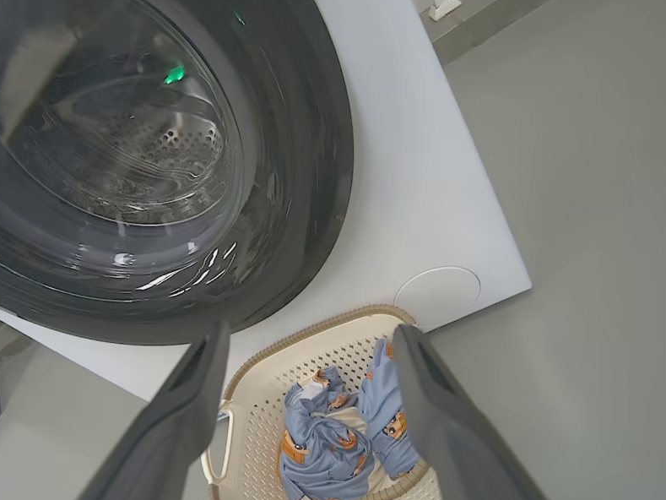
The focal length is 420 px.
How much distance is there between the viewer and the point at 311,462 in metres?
0.46

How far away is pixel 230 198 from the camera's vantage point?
1.377ft

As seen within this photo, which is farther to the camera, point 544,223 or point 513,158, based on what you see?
point 513,158

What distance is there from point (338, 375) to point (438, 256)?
0.21 metres

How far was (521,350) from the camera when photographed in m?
0.50

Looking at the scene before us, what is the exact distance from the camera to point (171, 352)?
54.1 centimetres

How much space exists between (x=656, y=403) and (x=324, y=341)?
0.34m

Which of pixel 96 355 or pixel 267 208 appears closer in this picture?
pixel 267 208

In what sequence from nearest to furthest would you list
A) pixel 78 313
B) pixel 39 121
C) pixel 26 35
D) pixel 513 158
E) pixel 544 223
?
pixel 26 35, pixel 39 121, pixel 78 313, pixel 544 223, pixel 513 158

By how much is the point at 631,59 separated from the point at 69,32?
82.3 centimetres

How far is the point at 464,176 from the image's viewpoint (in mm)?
414

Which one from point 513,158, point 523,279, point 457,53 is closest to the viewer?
point 523,279

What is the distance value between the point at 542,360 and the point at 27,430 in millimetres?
1286

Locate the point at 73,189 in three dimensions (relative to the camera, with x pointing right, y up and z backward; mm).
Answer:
(-284, 66, -433)

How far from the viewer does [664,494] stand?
0.35 meters

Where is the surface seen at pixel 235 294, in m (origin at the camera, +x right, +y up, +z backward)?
(-0.104, -0.048, -0.432)

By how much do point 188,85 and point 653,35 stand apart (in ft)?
2.59

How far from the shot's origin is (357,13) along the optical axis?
0.32 m

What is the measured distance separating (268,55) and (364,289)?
291 mm

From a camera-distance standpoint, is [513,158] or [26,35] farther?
[513,158]

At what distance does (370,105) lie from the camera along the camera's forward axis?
360 mm

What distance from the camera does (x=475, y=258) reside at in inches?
19.15

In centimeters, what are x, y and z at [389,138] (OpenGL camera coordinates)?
(4.9, 9.8, -38.1)
